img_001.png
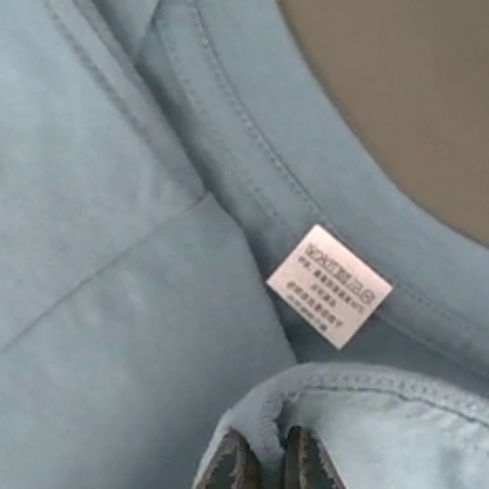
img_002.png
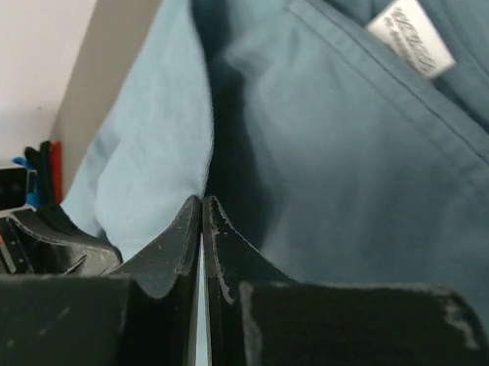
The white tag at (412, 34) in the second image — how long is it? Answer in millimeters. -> It measures roughly 25 mm.
